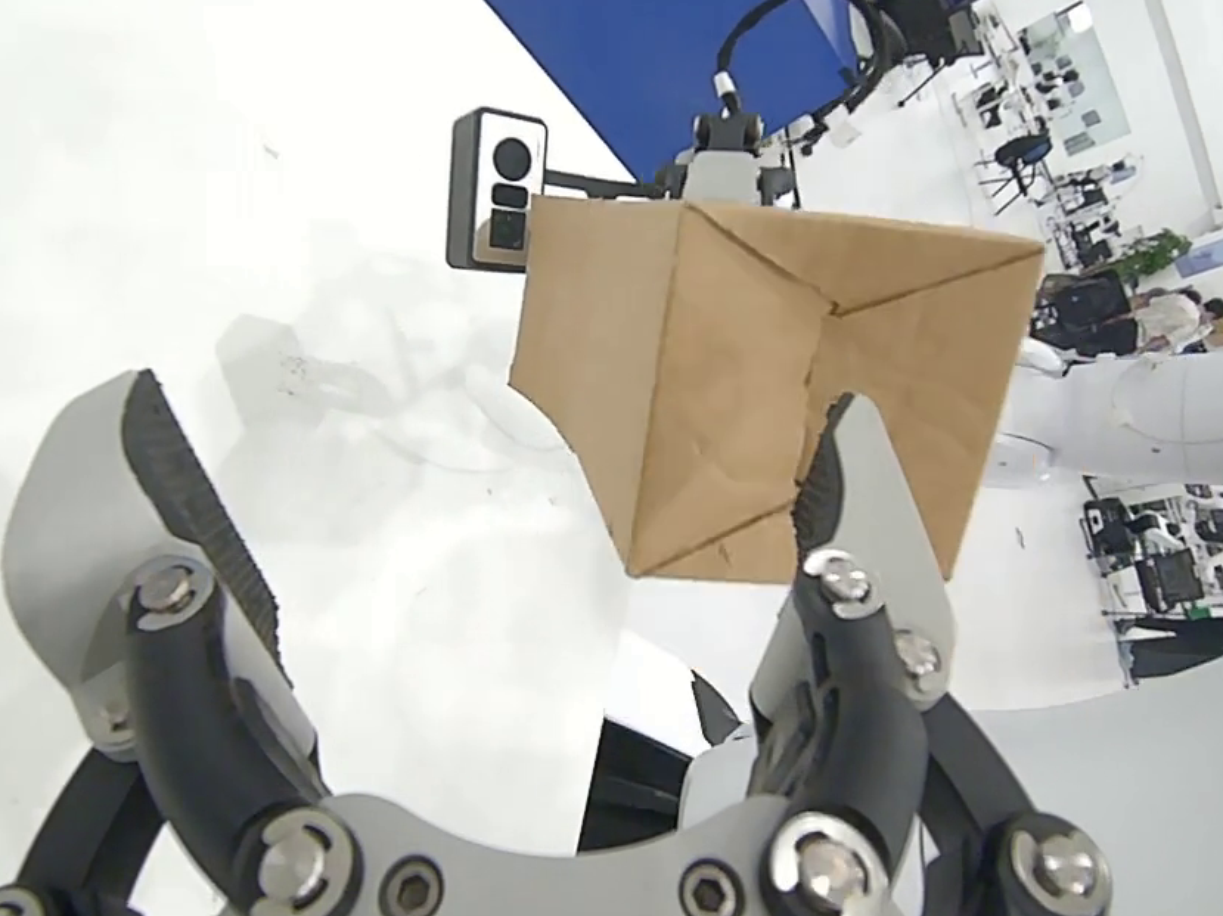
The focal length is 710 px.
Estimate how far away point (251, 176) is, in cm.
38.7
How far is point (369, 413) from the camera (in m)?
0.399
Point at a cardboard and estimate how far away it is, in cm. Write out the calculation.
Location: (685, 342)
Opposite edges: (750, 580), (786, 211)
Apparent size = sqrt((786 - 750)^2 + (580 - 211)^2) = 371 px
Real size ≈ 8.3 cm
Depth = focal length * real size / apparent size = 710 * 8.3 / 371 = 15.9 cm
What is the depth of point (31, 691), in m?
0.254
